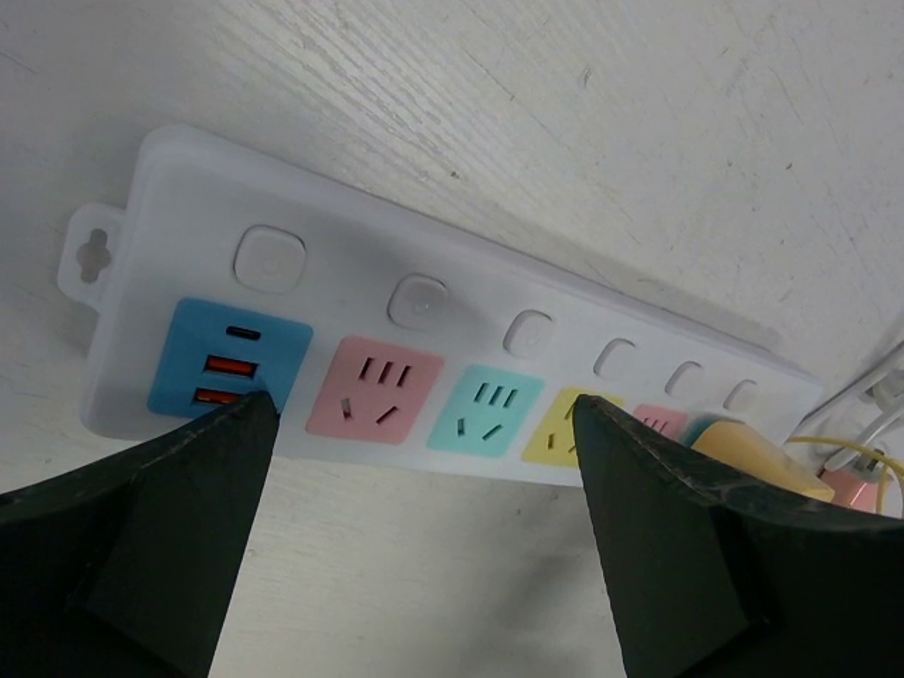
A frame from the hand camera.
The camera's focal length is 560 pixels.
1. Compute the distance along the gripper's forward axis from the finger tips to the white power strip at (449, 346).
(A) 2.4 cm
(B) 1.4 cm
(A)
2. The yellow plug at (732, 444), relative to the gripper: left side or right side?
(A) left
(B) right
(B)
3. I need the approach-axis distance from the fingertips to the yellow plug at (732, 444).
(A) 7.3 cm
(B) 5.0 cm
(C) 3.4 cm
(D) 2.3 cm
(C)
